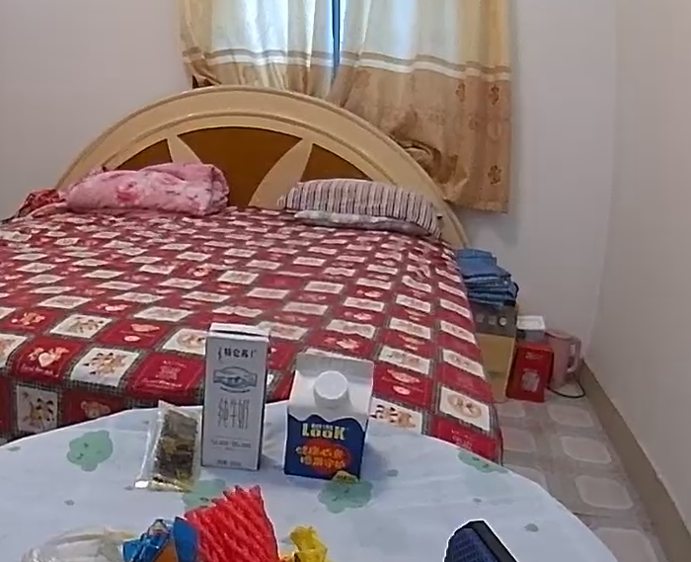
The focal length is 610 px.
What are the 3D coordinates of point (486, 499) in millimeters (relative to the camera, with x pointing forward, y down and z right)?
(520, 190, 135)

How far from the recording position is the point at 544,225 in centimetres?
264.7

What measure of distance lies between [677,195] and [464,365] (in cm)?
132.5

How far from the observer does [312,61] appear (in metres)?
2.642

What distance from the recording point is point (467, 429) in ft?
2.527

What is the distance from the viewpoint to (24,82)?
109.17 inches

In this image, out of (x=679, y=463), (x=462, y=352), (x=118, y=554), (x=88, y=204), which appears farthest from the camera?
(x=88, y=204)

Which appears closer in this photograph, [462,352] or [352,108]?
[462,352]

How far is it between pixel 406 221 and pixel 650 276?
0.949m

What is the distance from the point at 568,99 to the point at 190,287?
6.713 feet

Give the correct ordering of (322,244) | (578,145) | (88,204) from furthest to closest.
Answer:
(578,145) > (88,204) > (322,244)

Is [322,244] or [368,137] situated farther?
[368,137]

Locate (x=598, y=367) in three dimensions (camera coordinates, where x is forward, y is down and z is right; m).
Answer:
(2.505, 0.336, 1.129)

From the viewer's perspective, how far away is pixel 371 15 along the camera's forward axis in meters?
2.570

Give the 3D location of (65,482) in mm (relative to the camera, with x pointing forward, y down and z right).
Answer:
(460, 171, -235)

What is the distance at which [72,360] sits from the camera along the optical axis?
0.782m

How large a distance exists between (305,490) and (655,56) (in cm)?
218.3

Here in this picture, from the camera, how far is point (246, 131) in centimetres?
268.1

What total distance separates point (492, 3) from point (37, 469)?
8.535 feet

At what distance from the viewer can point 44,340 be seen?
0.819 metres

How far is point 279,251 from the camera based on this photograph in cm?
172.3

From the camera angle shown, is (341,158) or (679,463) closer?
(679,463)

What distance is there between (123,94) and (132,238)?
4.303 ft
